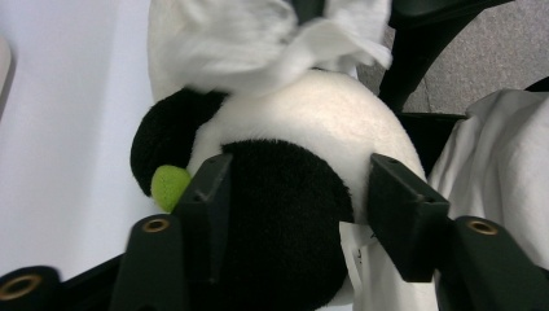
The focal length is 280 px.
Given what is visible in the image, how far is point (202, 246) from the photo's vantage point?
7.2 centimetres

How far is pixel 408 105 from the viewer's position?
41.61 inches

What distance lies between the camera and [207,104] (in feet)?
0.425

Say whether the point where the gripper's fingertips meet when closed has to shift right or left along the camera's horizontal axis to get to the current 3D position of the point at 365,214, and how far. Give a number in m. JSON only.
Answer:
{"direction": "right", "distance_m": 0.022}

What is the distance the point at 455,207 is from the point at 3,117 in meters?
0.429

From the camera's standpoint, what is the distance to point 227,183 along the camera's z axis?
0.091 meters

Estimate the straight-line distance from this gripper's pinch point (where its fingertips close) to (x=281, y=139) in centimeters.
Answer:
1.6

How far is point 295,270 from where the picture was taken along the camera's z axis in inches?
3.55

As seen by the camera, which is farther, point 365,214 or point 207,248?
point 365,214

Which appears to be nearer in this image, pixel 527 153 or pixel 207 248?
pixel 207 248

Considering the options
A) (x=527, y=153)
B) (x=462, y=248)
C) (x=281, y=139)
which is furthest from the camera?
(x=527, y=153)

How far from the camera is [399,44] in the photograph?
38.1cm

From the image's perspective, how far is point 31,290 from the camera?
5.1 cm

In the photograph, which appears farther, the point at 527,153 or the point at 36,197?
the point at 527,153

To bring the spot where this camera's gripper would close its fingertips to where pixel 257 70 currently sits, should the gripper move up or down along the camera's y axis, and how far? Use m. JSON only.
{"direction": "up", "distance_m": 0.042}

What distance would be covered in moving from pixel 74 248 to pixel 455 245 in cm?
25.0

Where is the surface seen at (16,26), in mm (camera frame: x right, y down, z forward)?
(-242, -121, 262)

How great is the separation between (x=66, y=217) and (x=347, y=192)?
0.228m

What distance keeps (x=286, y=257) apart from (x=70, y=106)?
9.87 inches

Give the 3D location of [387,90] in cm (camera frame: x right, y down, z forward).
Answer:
(19.4, -11.3, 48.3)

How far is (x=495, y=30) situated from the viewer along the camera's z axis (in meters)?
1.162

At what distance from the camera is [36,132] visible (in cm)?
23.6

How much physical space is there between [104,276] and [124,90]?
0.228 m

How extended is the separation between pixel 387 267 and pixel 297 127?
0.061 meters

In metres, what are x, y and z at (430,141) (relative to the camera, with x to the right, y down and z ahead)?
(0.201, -0.018, 0.362)

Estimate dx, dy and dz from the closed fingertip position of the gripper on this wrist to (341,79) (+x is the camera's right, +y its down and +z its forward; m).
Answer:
(0.020, -0.041, 0.012)

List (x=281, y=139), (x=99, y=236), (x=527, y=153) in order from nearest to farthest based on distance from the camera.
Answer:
(x=281, y=139) → (x=99, y=236) → (x=527, y=153)
